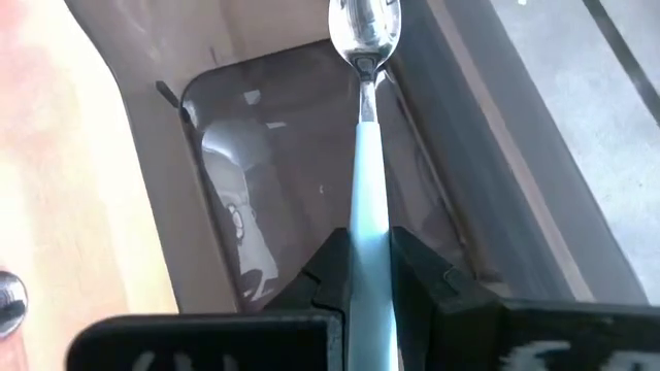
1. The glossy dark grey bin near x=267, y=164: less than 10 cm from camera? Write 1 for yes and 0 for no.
0
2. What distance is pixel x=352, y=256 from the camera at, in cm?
9.0 cm
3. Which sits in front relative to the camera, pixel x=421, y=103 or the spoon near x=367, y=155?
The spoon near x=367, y=155
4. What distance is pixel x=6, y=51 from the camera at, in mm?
186 mm
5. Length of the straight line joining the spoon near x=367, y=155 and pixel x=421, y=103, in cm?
10.2 cm
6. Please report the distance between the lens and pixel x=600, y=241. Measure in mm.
191 mm
